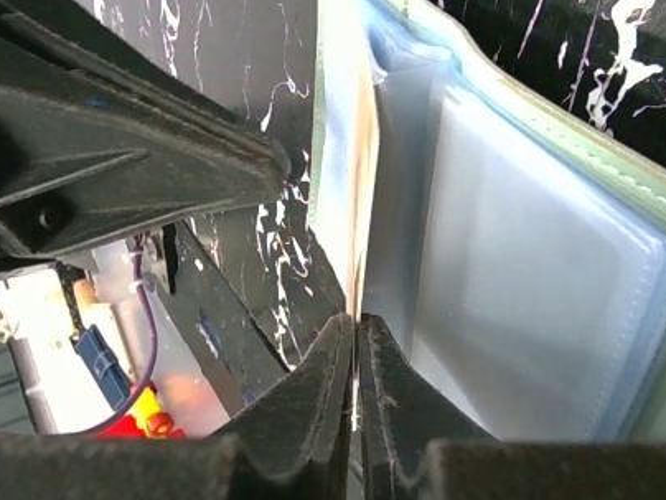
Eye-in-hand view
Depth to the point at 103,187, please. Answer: approximately 188 millimetres
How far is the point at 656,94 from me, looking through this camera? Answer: approximately 112 millimetres
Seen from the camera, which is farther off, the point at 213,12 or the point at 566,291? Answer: the point at 213,12
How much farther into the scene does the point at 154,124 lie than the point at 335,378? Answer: approximately 62 millimetres
